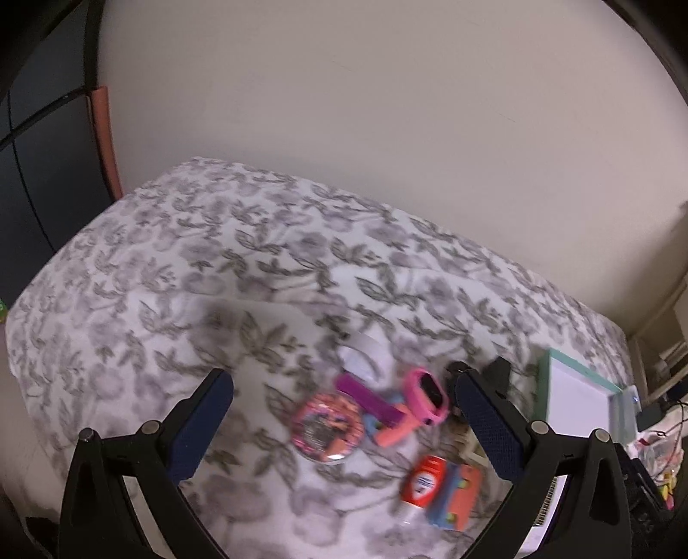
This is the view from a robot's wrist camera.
the purple bar seen at [365, 397] depth estimate = 23.5 cm
lens-to-orange block seen at [455, 495] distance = 17.7 cm
distance camera to the floral bedspread seen at [171, 266] = 33.2 cm
range to pixel [373, 158] = 46.3 cm
camera-to-pixel [372, 456] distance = 21.7 cm
distance the orange block seen at [455, 495] to the floral bedspread seen at [171, 266] = 45.2 cm
nearer item, pixel [204, 175] vs pixel [457, 296] = pixel [457, 296]
